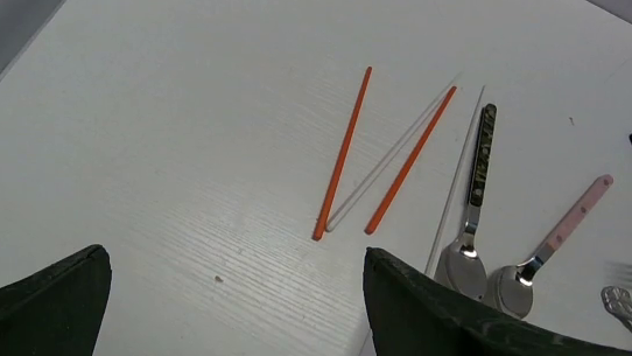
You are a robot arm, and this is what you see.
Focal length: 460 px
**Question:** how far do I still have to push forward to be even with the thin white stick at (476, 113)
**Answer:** 0.285 metres.

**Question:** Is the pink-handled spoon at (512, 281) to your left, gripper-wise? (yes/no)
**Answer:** No.

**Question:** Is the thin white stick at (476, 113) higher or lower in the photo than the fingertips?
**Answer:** Higher.

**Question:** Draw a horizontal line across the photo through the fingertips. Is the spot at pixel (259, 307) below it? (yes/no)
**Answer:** Yes.

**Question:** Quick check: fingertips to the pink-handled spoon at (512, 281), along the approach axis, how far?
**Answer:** 0.120 metres.

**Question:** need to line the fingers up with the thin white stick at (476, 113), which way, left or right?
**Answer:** Right.

